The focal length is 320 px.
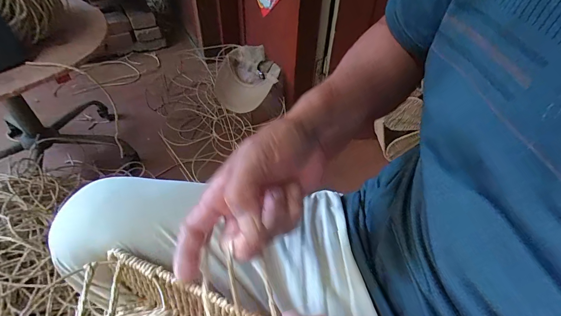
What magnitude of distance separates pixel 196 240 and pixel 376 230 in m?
0.191

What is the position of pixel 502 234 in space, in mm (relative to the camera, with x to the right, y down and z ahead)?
(155, 53, 222)

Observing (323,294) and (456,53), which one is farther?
(323,294)

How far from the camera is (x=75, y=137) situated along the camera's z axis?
894 millimetres

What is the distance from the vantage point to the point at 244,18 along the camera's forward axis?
190.8 centimetres

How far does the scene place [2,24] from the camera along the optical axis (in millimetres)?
596

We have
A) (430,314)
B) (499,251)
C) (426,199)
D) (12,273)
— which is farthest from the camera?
(12,273)

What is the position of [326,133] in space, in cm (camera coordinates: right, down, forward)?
(4.3, -2.3, 29.9)

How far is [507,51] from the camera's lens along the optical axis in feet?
0.716

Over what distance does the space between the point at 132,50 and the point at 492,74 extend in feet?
4.568

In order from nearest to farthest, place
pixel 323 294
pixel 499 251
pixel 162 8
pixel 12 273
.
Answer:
pixel 499 251 < pixel 323 294 < pixel 12 273 < pixel 162 8

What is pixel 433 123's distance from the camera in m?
0.283

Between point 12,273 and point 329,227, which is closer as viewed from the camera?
point 329,227

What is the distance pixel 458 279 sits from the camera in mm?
241

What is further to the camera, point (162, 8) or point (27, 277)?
point (162, 8)

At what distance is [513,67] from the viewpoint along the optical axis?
8.40 inches

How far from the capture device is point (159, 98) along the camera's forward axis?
45.14 inches

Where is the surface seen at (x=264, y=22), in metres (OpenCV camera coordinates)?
(-0.056, -0.458, 1.073)

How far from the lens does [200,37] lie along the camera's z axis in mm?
1750

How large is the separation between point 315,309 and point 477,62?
10.21 inches

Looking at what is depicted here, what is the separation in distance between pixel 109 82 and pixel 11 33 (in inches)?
24.28

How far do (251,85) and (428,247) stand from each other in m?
0.765

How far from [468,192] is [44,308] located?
29.22 inches
